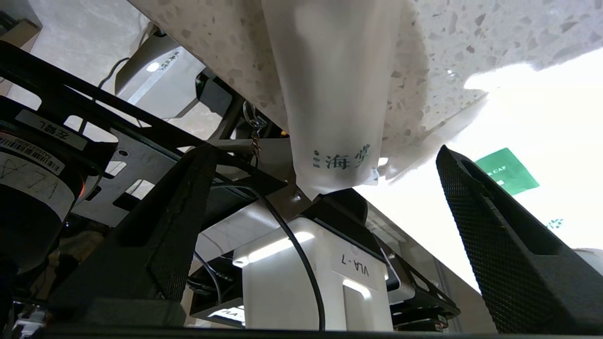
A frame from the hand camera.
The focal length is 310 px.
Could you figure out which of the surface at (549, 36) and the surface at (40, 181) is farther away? The surface at (40, 181).
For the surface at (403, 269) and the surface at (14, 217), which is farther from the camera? The surface at (403, 269).
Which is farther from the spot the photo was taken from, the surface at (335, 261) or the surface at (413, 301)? The surface at (413, 301).
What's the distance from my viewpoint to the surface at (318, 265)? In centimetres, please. About 33.1 centimetres.
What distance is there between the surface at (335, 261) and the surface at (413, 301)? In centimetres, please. About 29.4 centimetres.
